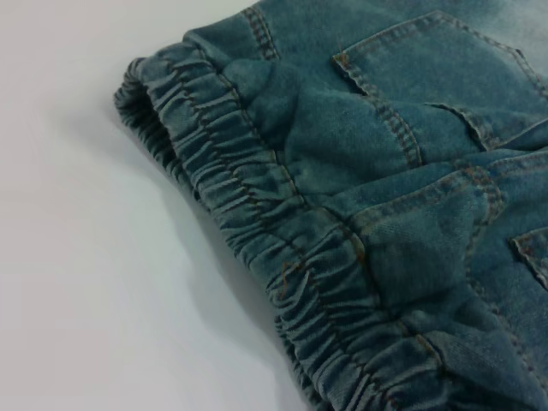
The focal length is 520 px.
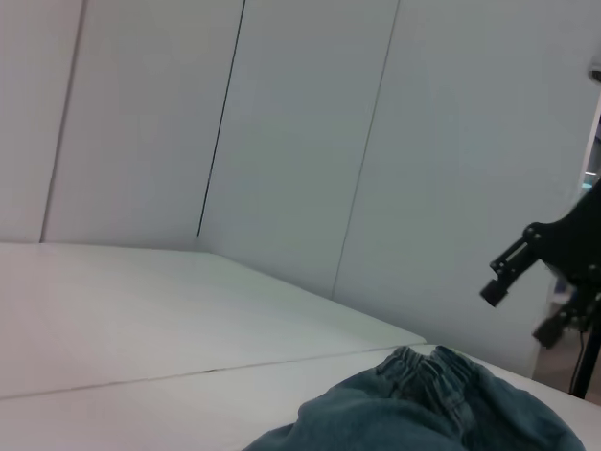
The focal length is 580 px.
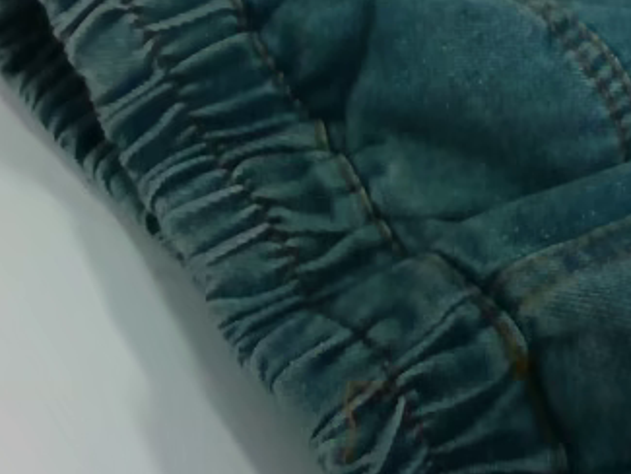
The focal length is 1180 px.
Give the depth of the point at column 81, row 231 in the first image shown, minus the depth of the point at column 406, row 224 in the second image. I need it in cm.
-83.8 cm

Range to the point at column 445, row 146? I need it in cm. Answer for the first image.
25.1 cm

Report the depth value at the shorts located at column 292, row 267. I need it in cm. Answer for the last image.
22.4 cm

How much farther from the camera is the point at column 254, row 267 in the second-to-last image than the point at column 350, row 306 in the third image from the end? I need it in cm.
106.3 cm

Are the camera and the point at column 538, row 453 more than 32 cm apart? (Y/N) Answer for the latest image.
N

